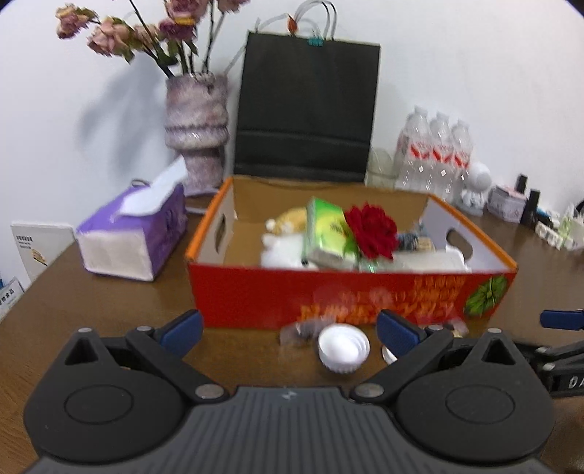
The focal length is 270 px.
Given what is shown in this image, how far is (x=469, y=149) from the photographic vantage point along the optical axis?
54.0 cm

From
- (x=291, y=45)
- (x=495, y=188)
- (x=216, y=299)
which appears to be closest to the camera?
(x=216, y=299)

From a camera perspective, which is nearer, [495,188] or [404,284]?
[404,284]

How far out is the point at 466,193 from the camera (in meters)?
0.606

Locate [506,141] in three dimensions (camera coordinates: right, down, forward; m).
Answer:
(0.621, -0.300, 0.566)

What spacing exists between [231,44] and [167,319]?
56.6 centimetres

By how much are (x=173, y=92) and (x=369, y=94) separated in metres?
0.362

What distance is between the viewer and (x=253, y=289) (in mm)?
205

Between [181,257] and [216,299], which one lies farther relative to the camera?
[181,257]

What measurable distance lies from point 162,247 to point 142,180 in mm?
297

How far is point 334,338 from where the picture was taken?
0.211 m

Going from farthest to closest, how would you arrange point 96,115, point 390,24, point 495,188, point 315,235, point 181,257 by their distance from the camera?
point 495,188 > point 96,115 > point 390,24 > point 181,257 > point 315,235

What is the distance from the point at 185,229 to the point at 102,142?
465mm

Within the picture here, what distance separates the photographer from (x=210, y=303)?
0.696ft

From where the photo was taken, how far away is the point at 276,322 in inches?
8.92

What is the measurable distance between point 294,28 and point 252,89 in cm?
16.6

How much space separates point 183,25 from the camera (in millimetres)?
294

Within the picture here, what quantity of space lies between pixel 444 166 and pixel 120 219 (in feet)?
2.135

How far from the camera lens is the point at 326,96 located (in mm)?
444

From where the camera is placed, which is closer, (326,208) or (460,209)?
(326,208)

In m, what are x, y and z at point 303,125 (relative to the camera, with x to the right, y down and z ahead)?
(0.021, -0.220, 0.470)

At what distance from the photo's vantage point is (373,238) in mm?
238

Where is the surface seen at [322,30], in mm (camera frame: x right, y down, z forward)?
(67, -471, 461)
